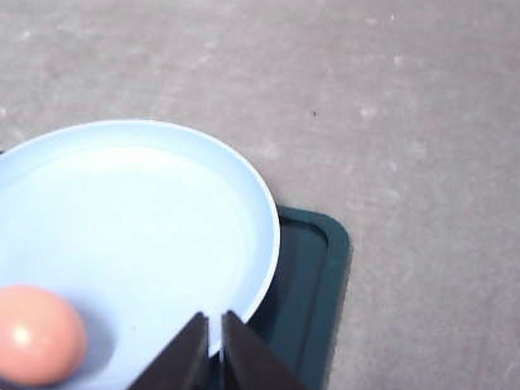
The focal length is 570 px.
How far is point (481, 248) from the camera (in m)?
0.337
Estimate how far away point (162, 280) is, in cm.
32.0
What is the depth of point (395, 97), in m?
0.451
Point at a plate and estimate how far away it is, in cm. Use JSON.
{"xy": [139, 218], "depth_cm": 35.3}
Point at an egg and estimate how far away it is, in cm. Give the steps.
Location: (29, 337)
Edges: (29, 285), (29, 385)
Apparent size = 385 - 285 = 100 px
Real size ~ 4.5 cm
Distance = focal length * real size / apparent size = 570 * 4.5 / 100 = 25.6 cm
